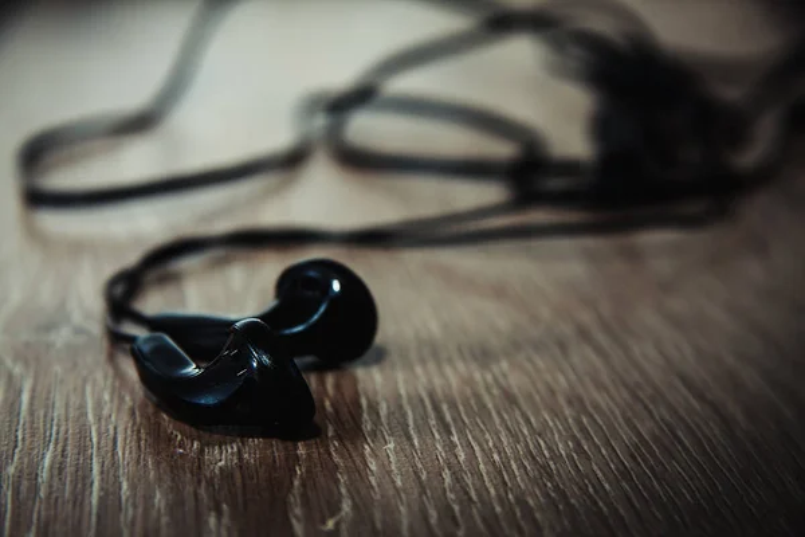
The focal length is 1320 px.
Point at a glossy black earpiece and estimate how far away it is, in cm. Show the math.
Pixel: (293, 318)
Edge pixels: (150, 329), (376, 308)
Apparent size = √((376 - 150)² + (329 - 308)²) = 227 px
Real size ≈ 3.1 cm
Distance = focal length × real size / apparent size = 1320 × 3.1 / 227 = 18.0 cm
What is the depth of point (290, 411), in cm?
16.5
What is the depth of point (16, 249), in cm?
22.3
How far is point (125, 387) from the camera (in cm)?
18.0
